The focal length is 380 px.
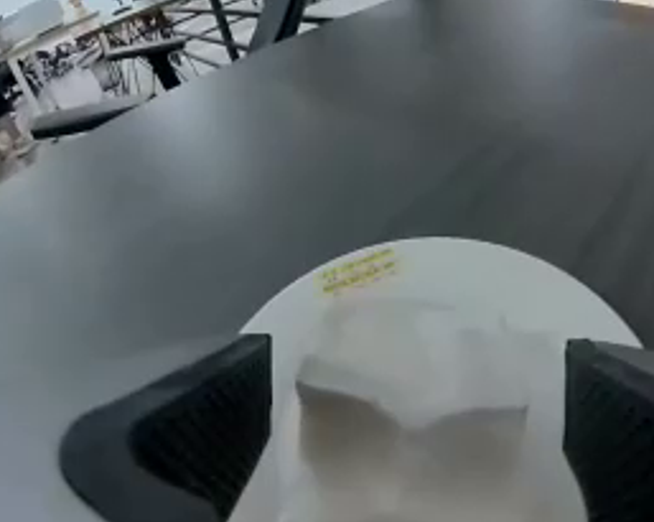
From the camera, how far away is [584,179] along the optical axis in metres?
0.182

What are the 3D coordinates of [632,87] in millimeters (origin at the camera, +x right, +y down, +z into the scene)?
(243, -129, 223)

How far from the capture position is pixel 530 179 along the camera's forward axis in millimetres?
195

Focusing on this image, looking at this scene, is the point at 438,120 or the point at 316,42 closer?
the point at 438,120

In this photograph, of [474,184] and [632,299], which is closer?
[632,299]

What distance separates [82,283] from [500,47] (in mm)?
404

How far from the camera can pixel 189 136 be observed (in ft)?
1.070

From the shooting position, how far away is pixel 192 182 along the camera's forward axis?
275mm

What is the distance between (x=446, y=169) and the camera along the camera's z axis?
219mm

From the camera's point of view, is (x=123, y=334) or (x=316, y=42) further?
(x=316, y=42)

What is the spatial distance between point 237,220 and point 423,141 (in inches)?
5.14

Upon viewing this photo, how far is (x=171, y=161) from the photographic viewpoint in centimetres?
30.3

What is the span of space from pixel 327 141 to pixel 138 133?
8.03 inches

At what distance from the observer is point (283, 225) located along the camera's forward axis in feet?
0.731

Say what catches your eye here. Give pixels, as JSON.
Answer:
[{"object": "folded white tissue", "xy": [416, 457]}]

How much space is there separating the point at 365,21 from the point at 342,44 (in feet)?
0.306

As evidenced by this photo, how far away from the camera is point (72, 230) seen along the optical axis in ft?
0.893

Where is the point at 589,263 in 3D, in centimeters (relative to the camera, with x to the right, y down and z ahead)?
(11.7, 0.7, 15.2)
